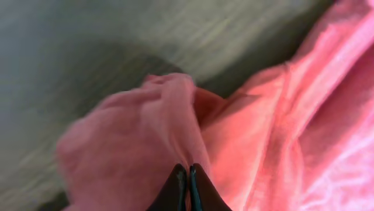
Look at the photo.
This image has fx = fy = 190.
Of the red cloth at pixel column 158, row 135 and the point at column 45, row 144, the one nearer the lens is the red cloth at pixel column 158, row 135.
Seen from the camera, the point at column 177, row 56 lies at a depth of 14.6 cm.
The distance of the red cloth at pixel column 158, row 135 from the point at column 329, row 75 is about 12.6 cm.
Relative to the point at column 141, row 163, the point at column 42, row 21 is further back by 2.3 cm.
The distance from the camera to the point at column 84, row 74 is 14.5 cm.
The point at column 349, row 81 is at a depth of 13.5 cm.
